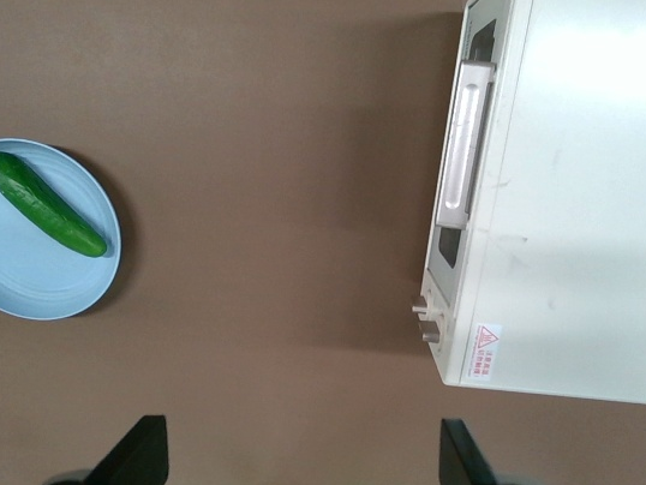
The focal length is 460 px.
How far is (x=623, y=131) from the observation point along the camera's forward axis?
0.349 m

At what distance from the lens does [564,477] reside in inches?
26.19

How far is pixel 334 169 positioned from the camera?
1.870 ft

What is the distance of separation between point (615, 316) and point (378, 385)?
0.337 meters

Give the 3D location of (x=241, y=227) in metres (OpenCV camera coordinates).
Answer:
(-0.102, -0.019, 0.591)

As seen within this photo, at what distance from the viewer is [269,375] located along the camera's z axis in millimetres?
640

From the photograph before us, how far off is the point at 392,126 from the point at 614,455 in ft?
1.912

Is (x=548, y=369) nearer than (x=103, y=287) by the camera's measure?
Yes

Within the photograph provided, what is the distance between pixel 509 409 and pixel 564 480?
15.8 centimetres

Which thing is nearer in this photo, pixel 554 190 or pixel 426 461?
pixel 554 190

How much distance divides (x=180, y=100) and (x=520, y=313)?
17.37 inches

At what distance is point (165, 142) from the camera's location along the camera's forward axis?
569 mm

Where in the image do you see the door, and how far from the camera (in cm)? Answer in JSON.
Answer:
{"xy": [454, 228], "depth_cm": 39.8}

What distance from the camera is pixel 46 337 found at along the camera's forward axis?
637 mm

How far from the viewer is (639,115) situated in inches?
13.59

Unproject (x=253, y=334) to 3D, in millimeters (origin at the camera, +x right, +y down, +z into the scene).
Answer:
(-93, 125, 625)

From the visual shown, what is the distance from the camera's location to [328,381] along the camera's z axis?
2.097 ft

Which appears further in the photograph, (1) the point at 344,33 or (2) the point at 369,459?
(2) the point at 369,459
